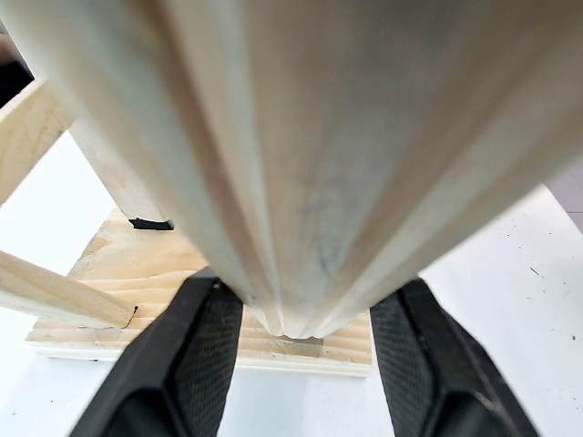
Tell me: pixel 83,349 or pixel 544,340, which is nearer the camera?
pixel 83,349
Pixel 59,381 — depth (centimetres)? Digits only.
17.6
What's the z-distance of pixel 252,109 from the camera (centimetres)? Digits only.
3.7
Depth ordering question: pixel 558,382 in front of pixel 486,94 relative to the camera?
No
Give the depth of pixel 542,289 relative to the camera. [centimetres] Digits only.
22.8
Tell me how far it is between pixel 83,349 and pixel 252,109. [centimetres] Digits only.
19.8
